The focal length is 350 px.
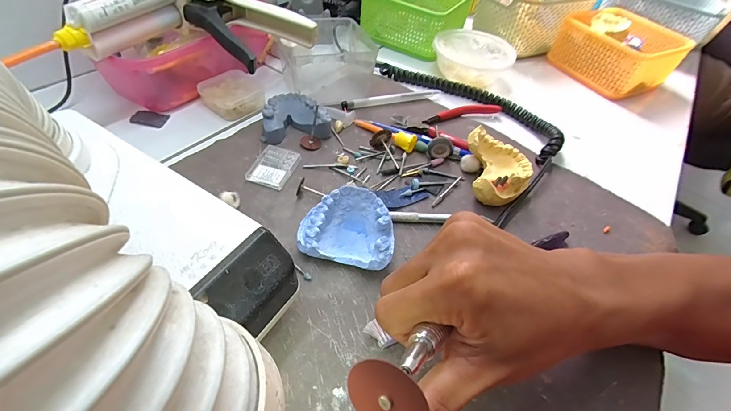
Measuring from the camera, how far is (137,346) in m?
0.063

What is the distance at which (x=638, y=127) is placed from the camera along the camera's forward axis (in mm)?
472

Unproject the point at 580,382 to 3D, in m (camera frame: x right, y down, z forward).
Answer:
(0.138, 0.114, 0.224)

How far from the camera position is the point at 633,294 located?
190 mm

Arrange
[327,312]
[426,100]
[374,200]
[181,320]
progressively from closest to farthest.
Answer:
[181,320] < [327,312] < [374,200] < [426,100]

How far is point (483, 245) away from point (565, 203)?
221 millimetres

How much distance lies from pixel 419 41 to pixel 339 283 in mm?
379

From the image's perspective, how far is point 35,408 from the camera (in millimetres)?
52

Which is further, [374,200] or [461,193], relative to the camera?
[461,193]

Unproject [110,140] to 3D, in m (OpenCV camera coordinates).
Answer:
(-0.168, -0.043, 0.230)

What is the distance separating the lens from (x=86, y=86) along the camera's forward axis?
375 millimetres

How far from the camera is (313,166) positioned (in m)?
0.329

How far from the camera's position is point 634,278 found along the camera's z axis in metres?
0.200

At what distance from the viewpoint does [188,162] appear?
31.5 centimetres

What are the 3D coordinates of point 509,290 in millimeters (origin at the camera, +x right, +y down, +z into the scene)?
(64, 38, 155)

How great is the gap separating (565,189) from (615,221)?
5.1 cm

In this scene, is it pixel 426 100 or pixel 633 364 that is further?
pixel 426 100

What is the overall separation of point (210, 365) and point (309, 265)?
17.8cm

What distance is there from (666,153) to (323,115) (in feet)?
1.501

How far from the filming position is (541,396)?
0.705ft

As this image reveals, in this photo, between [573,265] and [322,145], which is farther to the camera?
[322,145]

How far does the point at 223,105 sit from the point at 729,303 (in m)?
0.429

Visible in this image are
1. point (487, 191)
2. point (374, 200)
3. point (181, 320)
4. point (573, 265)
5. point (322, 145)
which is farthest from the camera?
point (322, 145)
